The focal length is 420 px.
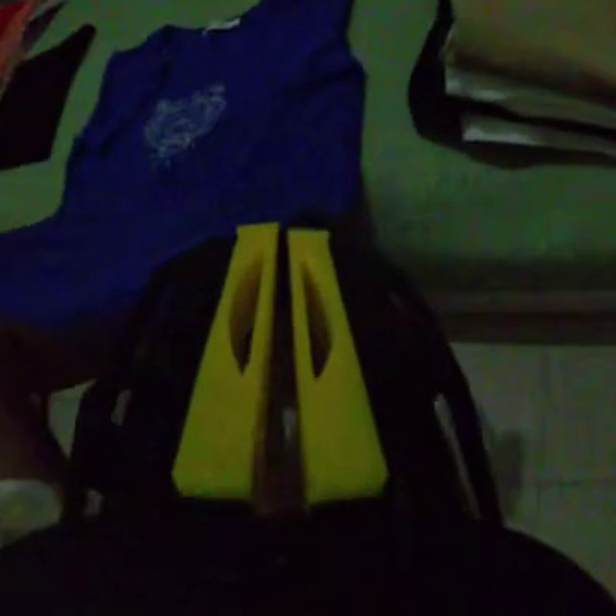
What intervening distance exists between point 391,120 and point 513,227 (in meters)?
0.18

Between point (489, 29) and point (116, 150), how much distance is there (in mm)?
545

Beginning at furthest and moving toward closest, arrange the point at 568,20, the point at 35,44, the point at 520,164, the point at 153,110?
the point at 35,44 > the point at 153,110 > the point at 520,164 > the point at 568,20

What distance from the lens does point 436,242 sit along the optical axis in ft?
1.37

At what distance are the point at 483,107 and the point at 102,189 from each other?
0.52 meters

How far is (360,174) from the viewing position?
1.408ft

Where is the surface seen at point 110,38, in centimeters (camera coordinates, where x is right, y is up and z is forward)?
(-42.7, 56.5, 72.0)

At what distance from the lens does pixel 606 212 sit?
0.35 m

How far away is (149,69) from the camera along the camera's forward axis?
0.60 metres

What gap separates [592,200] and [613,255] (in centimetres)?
6.1

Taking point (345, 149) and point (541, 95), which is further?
point (345, 149)

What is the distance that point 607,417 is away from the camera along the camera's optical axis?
0.77 m

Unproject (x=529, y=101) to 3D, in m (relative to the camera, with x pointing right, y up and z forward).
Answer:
(0.178, 0.158, 0.281)

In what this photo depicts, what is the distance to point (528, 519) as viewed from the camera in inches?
30.35

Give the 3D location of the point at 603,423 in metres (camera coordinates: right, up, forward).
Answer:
(0.634, -0.267, 0.774)

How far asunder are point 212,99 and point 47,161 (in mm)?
367

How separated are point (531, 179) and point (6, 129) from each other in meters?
0.98

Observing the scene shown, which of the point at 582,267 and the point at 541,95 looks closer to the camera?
the point at 541,95

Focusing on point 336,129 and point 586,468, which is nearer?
point 336,129

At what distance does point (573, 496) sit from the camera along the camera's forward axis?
0.76 metres

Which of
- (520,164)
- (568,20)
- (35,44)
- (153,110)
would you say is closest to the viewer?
(568,20)

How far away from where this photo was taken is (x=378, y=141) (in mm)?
432

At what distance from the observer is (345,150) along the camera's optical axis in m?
0.44
